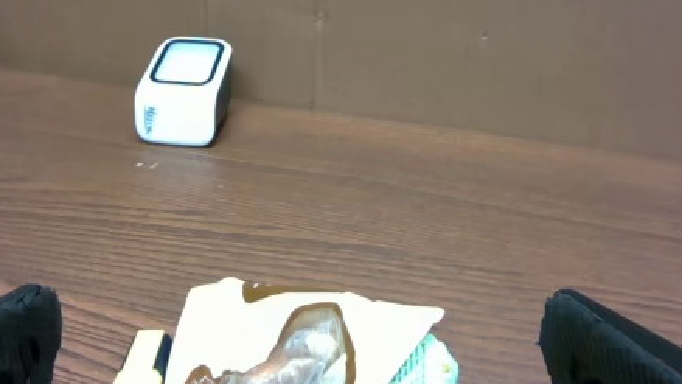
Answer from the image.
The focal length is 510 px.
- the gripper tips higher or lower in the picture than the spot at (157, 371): Higher
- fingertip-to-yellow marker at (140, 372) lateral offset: Left 8.6 centimeters
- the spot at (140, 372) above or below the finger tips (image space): Below
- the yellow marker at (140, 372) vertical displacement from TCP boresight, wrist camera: Down 15.4 centimeters
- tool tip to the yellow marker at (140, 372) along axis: 11.3 centimeters
